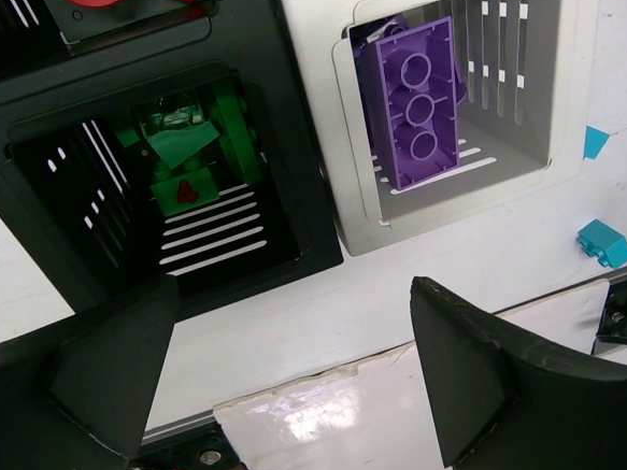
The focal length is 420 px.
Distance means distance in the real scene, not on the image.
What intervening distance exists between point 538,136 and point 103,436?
184mm

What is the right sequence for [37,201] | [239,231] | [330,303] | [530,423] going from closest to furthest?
[530,423]
[37,201]
[239,231]
[330,303]

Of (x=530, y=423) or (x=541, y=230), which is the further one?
(x=541, y=230)

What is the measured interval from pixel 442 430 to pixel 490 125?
5.84 inches

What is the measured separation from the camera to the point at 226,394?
0.391 metres

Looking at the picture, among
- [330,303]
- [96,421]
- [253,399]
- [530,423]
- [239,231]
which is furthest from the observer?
[253,399]

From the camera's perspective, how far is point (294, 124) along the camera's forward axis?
14.2 cm

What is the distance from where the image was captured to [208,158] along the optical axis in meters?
0.225

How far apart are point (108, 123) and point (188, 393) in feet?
0.856

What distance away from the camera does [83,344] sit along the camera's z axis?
8.9 cm

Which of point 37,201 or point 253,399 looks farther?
point 253,399

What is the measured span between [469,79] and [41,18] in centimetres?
20.3

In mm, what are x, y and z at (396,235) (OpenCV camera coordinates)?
(34, 0, 175)

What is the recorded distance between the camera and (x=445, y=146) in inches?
7.46

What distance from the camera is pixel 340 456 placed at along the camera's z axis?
1.575 ft

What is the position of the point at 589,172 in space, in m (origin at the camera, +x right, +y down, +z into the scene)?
(0.230, -0.052, 0.351)

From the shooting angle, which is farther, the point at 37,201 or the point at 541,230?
the point at 541,230

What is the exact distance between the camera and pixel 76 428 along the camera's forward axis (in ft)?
0.283

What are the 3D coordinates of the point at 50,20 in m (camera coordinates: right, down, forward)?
(-0.125, -0.102, 0.197)

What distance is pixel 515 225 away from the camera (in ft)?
1.192

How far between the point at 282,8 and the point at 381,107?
0.193ft

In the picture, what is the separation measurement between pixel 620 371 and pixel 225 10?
12.5 cm

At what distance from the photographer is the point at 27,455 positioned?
7.2 cm
